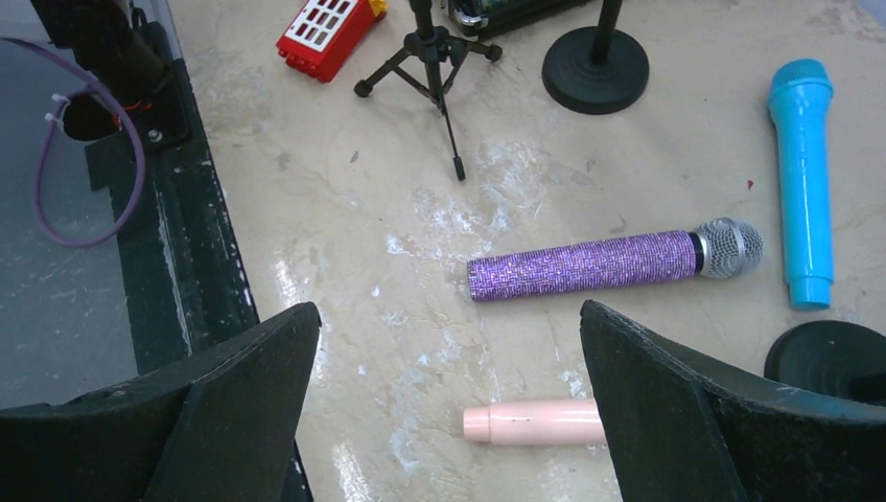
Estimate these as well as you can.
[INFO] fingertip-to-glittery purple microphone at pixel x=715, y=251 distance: 29.6 cm
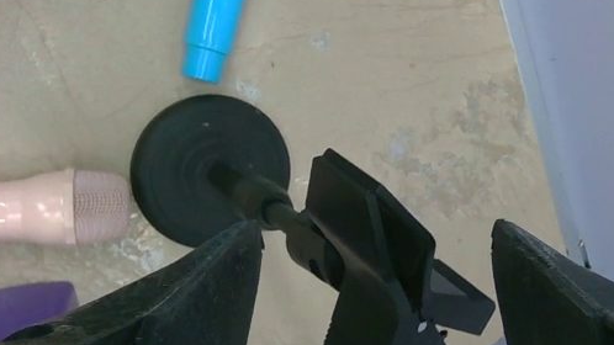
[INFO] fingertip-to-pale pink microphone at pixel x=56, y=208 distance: 24.0 cm
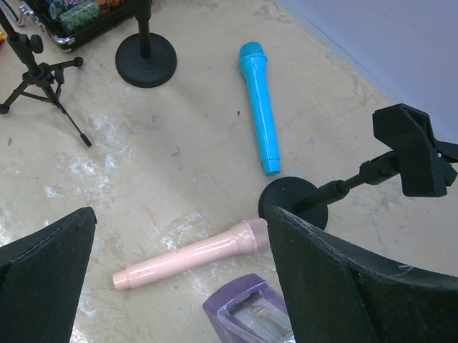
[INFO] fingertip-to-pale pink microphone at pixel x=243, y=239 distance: 30.8 cm
